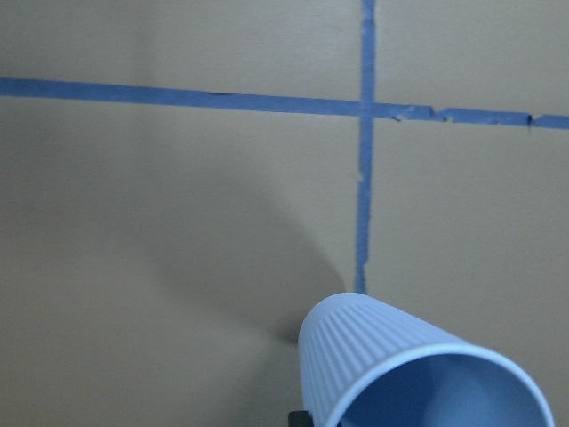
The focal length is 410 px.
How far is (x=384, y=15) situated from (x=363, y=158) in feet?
0.312

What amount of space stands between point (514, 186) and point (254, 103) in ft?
0.632

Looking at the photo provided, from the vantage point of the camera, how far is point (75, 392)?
0.238 metres

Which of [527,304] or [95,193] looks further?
[527,304]

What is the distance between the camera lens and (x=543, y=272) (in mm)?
302

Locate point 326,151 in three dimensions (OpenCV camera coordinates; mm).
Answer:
(27, -41, 265)

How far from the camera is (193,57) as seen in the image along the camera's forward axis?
0.246 m

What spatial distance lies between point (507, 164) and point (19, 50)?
1.037 ft

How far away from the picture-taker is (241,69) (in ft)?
0.828

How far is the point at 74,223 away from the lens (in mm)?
235

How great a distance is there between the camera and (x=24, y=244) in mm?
230

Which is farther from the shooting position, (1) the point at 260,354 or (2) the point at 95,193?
(1) the point at 260,354

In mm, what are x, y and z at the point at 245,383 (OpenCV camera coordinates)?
(-24, 105, 258)

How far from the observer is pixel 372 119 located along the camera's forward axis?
27.1cm

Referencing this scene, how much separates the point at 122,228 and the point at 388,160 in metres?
0.172

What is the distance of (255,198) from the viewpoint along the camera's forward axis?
25.6 cm

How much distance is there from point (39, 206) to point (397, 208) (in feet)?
0.714

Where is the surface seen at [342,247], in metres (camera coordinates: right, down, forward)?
(0.038, 0.021, 0.269)

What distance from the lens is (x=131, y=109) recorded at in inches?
9.44

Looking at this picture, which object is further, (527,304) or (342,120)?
(527,304)

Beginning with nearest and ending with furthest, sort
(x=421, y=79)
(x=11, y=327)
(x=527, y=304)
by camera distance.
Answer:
(x=11, y=327)
(x=421, y=79)
(x=527, y=304)

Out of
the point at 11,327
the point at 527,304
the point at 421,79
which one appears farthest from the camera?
the point at 527,304

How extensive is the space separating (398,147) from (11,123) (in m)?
0.232
